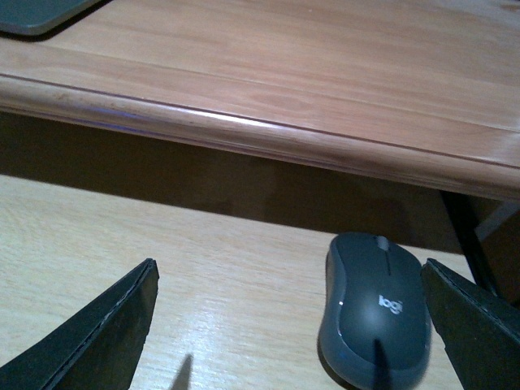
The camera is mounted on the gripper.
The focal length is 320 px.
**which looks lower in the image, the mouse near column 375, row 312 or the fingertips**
The mouse near column 375, row 312

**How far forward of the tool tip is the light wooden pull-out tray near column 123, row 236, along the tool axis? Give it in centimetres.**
Approx. 9.7 cm

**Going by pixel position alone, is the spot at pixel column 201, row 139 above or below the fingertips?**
Above

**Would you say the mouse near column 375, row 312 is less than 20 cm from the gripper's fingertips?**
Yes

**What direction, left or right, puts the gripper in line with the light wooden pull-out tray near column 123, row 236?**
Left

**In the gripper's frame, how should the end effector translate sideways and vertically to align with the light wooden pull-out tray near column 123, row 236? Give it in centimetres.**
Left: 9.9 cm, down: 5.9 cm

